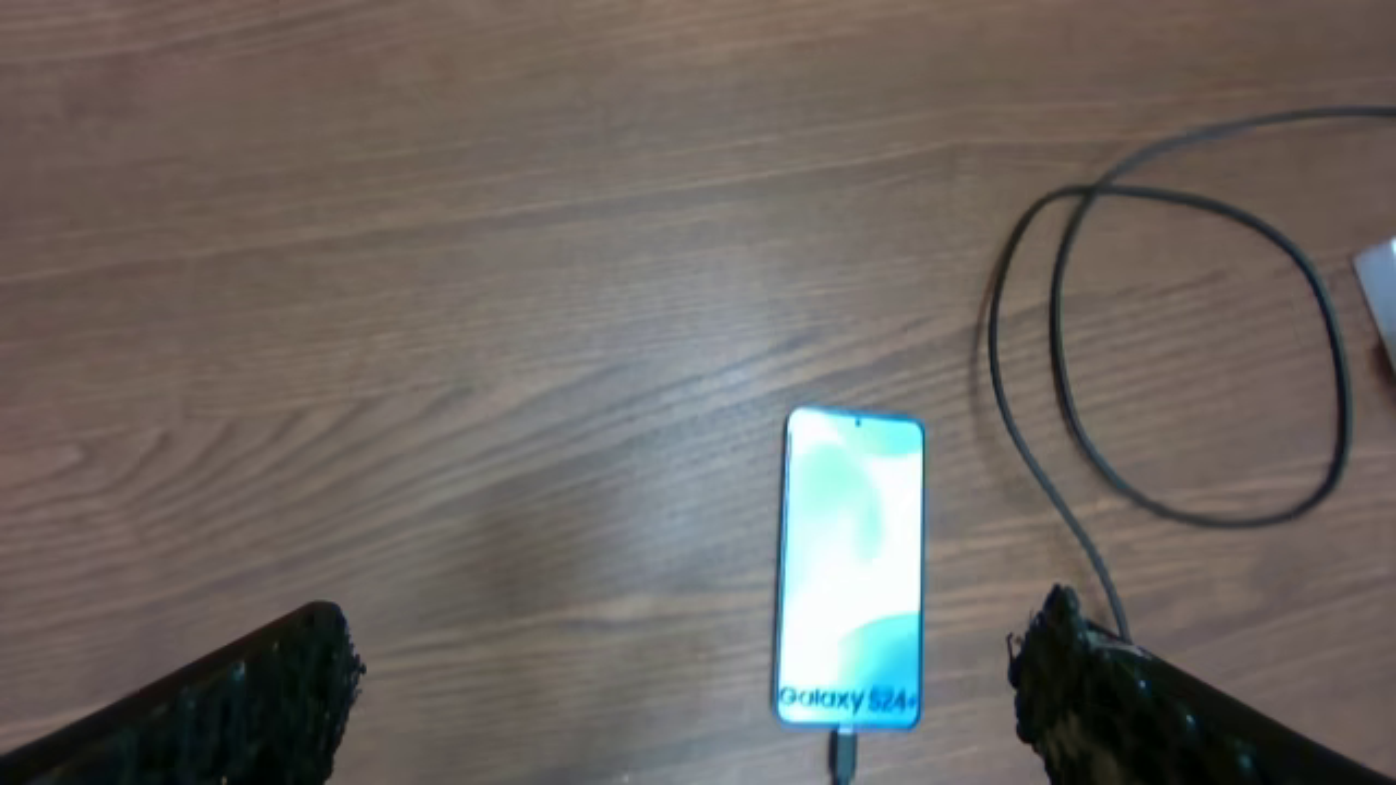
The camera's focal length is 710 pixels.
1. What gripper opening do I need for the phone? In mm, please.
74
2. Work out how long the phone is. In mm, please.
158
